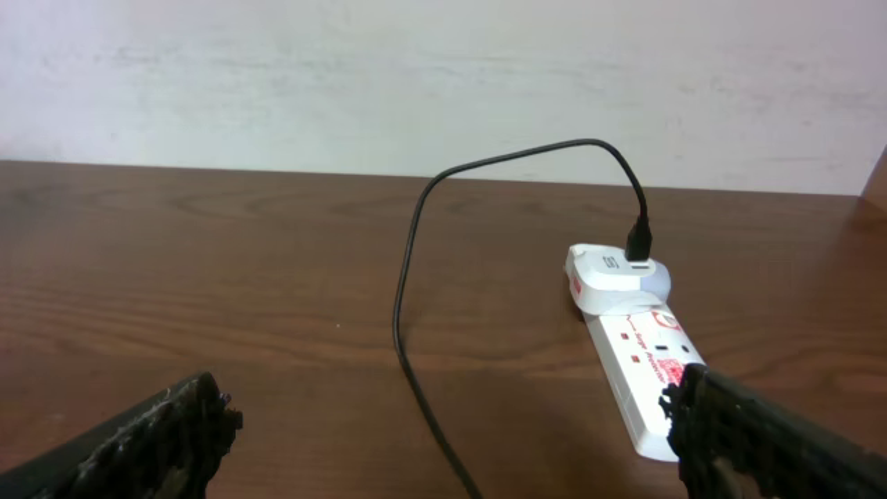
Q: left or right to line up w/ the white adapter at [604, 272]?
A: Right
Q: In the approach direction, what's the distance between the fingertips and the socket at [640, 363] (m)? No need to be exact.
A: 0.16 meters
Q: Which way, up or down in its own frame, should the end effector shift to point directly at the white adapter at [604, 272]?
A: Down
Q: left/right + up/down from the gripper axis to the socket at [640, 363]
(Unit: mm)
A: Right by 130 millimeters / down by 119 millimeters
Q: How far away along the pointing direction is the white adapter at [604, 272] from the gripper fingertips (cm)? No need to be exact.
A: 22 centimeters
